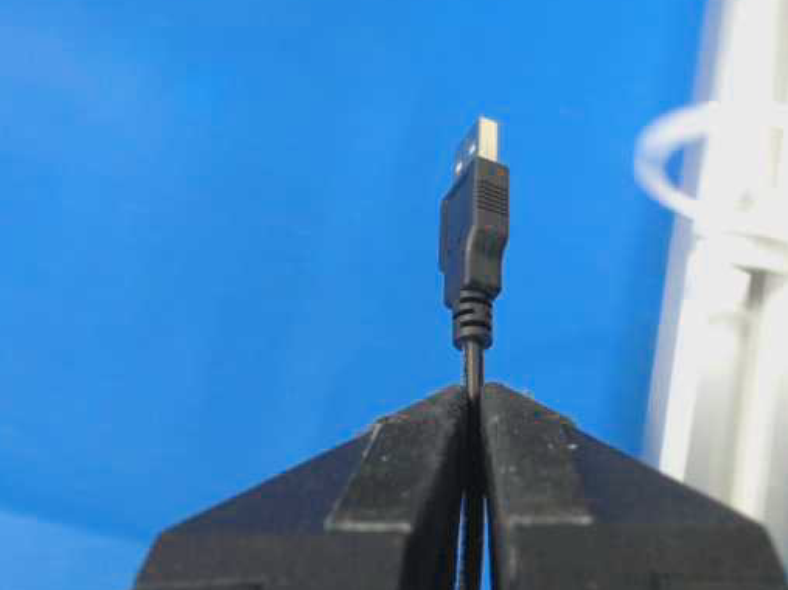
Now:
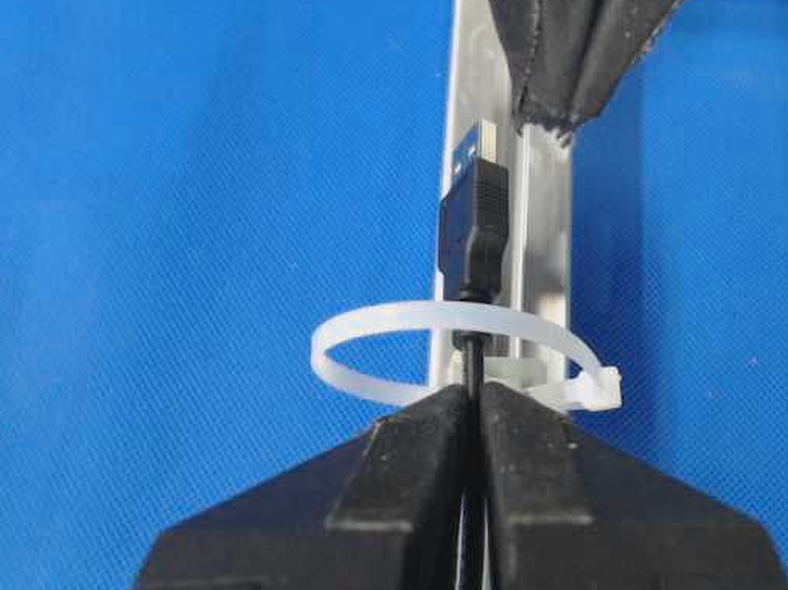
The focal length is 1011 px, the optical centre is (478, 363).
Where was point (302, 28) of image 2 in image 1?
out of view
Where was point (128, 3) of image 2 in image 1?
out of view
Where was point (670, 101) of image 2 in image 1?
out of view
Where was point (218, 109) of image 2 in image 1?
out of view
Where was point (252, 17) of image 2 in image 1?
out of view
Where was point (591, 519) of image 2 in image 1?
on the gripper
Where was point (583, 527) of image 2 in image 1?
on the gripper
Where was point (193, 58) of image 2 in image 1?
out of view
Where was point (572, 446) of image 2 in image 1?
on the gripper
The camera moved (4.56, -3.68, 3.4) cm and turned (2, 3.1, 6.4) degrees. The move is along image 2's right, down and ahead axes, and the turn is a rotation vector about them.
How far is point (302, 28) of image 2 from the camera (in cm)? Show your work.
In image 1: out of view, so can't triangulate
Depth by eye ≈ 27.2 cm
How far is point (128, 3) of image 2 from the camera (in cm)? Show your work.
In image 1: out of view, so can't triangulate
Depth by eye ≈ 27.3 cm
